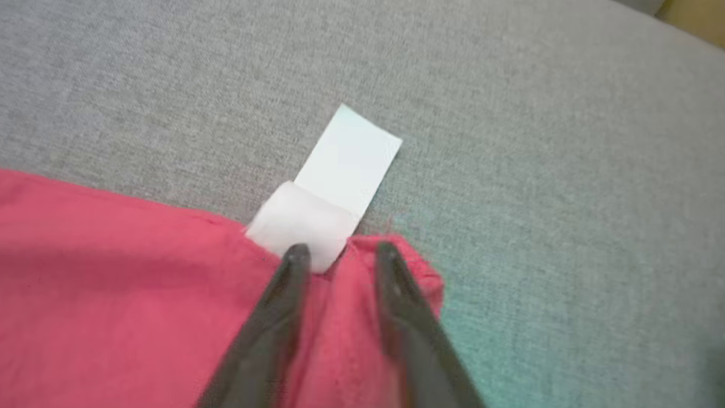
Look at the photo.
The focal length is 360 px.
(1) what is distance of the spot at pixel 492,270 to the camera
[cm]
Solution: 12.8 cm
(2) what is distance of the spot at pixel 12,266 to the camera
[cm]
Solution: 8.9 cm
(3) what is distance of the spot at pixel 274,158 to the camera
[cm]
Solution: 12.5 cm
(4) what is distance of the spot at pixel 482,74 to the camera
[cm]
Solution: 16.1 cm
(5) what is distance of the spot at pixel 293,73 to the camera
[cm]
Solution: 14.1 cm
(6) what is distance of the spot at pixel 401,1 to the camera
[cm]
Solution: 17.0 cm
(7) Depth reading at the spot at pixel 217,172, in cm?
Solution: 11.9 cm
